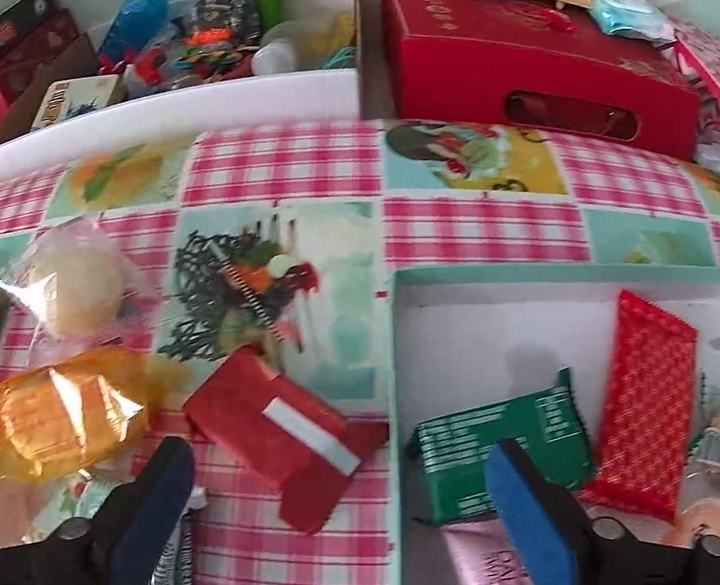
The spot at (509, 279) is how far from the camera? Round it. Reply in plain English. Seen from the camera, the spot at (509, 279) lies at a depth of 0.20 m.
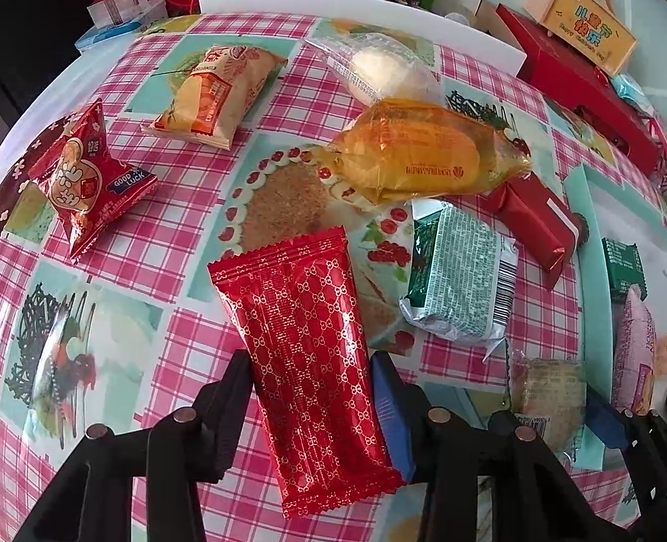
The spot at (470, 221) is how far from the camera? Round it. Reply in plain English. Seen from the camera, the spot at (470, 221) lies at a depth of 0.14 m.
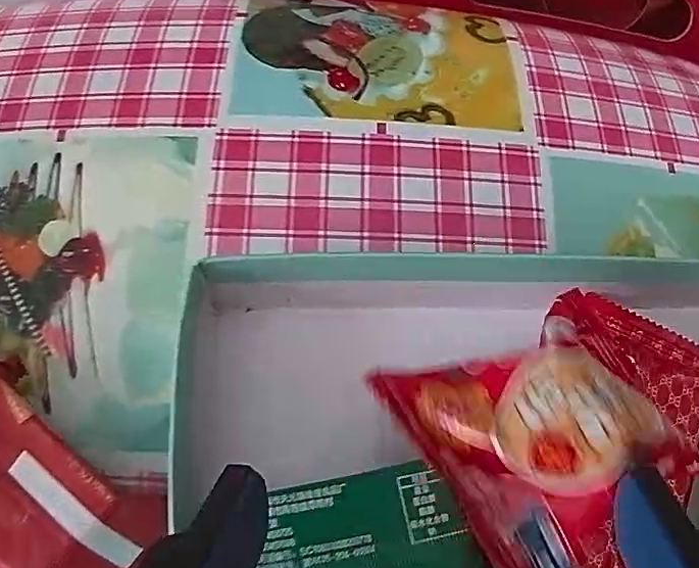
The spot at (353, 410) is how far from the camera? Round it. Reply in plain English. Seen from the camera, the spot at (353, 410) lies at a depth of 0.19 m.
